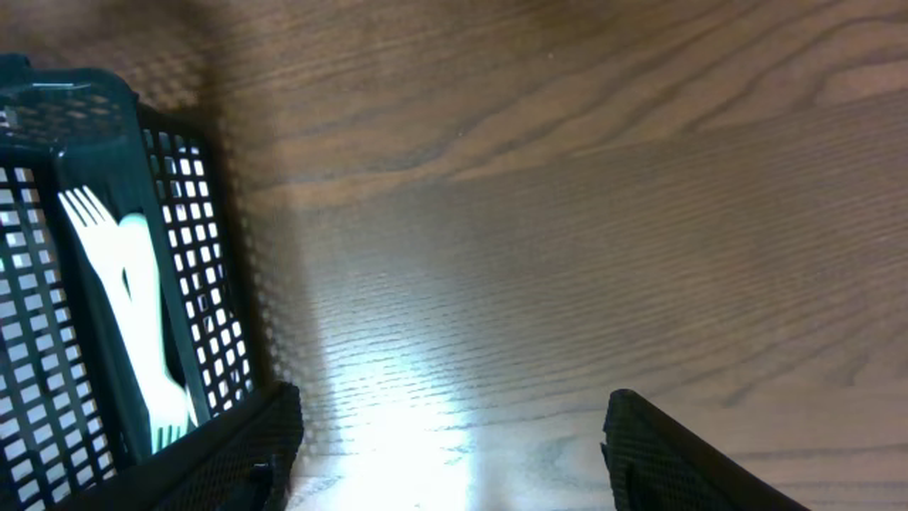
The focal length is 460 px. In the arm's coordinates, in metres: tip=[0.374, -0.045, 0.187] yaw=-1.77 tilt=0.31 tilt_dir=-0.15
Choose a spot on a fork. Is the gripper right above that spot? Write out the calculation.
Fork: at (108, 239)
Spot straight below the gripper: (456, 272)
Offset right in the picture ≈ -0.219 m
Offset up in the picture ≈ 0.020 m
Picture right, in the arm's axes = (cos(yaw), sin(yaw)) = (cos(-1.77), sin(-1.77)) = (-0.198, -0.980)
Picture up, in the arm's axes = (-sin(yaw), cos(yaw)) = (0.980, -0.198)
Move = offset right · picture right + offset up · picture up = -0.219 · (-0.198, -0.980) + 0.020 · (0.980, -0.198) = (0.063, 0.211) m
Goal = tip + move = (0.374, -0.045) + (0.063, 0.211) = (0.437, 0.166) m
Length of the move = √(0.063² + 0.211²) = 0.220 m
Lined up (within 0.02 m)? 0.220 ≥ 0.02, so no
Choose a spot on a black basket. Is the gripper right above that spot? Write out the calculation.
Black basket: at (82, 136)
Spot straight below the gripper: (456, 272)
Offset right in the picture ≈ -0.222 m
Offset up in the picture ≈ 0.082 m
Picture right, in the arm's axes = (cos(yaw), sin(yaw)) = (cos(-1.77), sin(-1.77)) = (-0.198, -0.980)
Picture up, in the arm's axes = (-sin(yaw), cos(yaw)) = (0.980, -0.198)
Move = offset right · picture right + offset up · picture up = -0.222 · (-0.198, -0.980) + 0.082 · (0.980, -0.198) = (0.124, 0.201) m
Goal = tip + move = (0.374, -0.045) + (0.124, 0.201) = (0.498, 0.156) m
Length of the move = √(0.124² + 0.201²) = 0.236 m
Lined up (within 0.02 m)? 0.236 ≥ 0.02, so no
